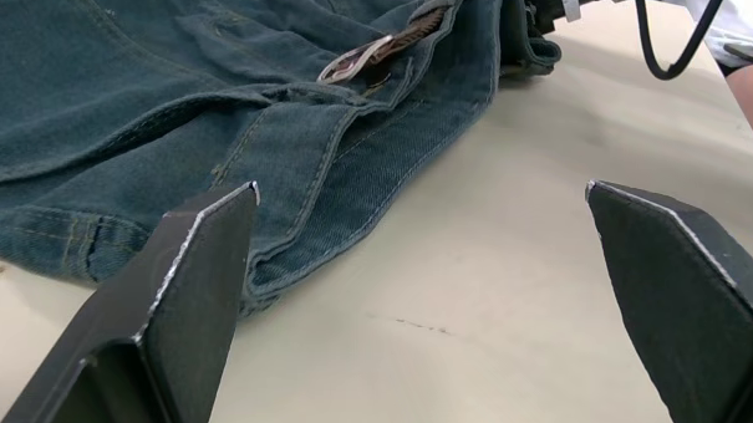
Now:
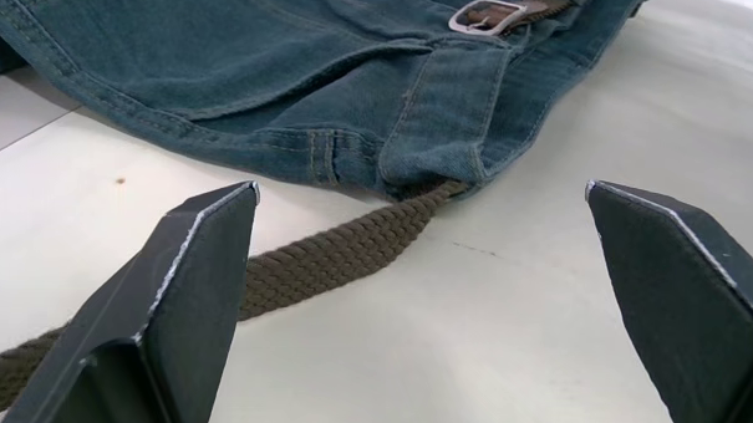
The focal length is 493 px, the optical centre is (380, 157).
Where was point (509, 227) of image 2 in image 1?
[459, 296]
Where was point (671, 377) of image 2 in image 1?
on the gripper
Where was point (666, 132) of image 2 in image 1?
[621, 171]
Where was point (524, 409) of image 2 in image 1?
out of view
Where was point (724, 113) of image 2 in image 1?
[677, 146]
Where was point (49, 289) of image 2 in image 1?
out of view
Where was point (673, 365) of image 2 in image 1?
on the gripper
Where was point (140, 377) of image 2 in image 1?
on the gripper
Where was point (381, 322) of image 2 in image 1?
out of view
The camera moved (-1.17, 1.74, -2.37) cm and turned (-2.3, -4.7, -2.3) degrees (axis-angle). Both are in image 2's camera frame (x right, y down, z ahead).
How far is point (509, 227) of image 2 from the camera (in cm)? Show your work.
In image 1: (459, 296)
Lens distortion: small
With the camera's turn undone = (459, 296) rotated by (2.3, 4.7, 2.3) degrees = (495, 281)
Parallax in y = 281 - 227 = 54 px
Pixels from centre = 281 - 157 = 124 px
Depth = (focal length · move down - pixels from centre · move ahead) / parallax = (493 · 1.74 - 124 · (-2.37)) / 54 = (857.82 - (-293.88)) / 54 = 1151.7 / 54 = 21.3 cm
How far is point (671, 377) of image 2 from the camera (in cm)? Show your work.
In image 1: it moves with the camera, so can't triangulate
Depth by eye ≈ 7.4 cm
